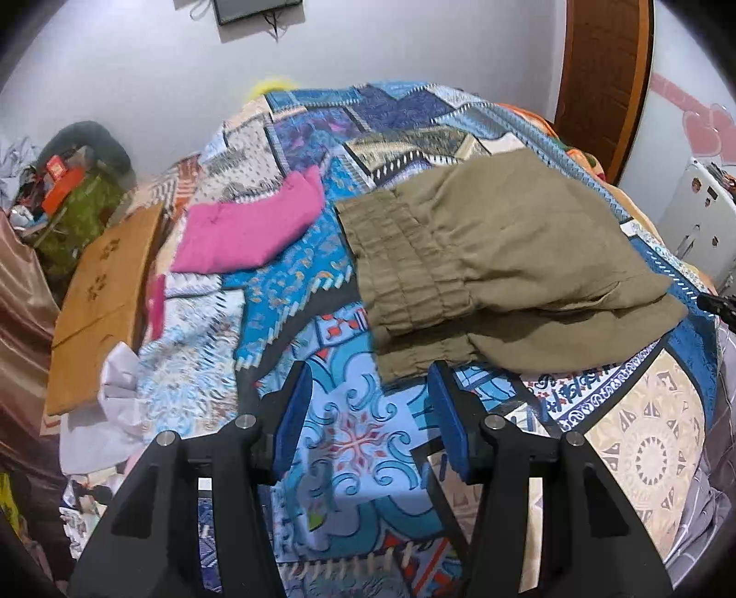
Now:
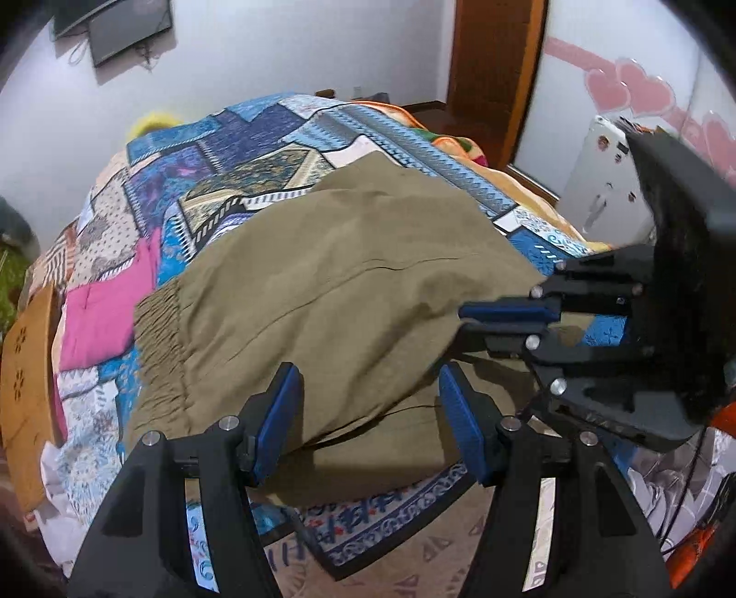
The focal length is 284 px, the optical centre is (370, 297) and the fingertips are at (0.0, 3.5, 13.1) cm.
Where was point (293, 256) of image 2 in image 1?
[507, 193]
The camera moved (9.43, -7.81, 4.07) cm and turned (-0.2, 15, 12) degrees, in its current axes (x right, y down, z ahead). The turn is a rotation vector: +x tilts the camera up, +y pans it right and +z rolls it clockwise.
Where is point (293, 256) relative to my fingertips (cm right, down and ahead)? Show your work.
In image 1: (507, 193)
Lens distortion: too large to triangulate
Depth by eye: about 17.6 cm
Right of the camera = (x - centre x) * depth / focal length = (293 - 370) * 17.6 / 284 = -4.8 cm
Down from the camera = (y - centre y) * depth / focal length = (256 - 297) * 17.6 / 284 = -2.5 cm
From the fingertips = (right, down, depth) - fingertips = (-4.8, -2.5, 17.6) - (0.0, 3.5, 13.1) = (-4.8, -6.0, 4.5) cm
Between the fingers? no
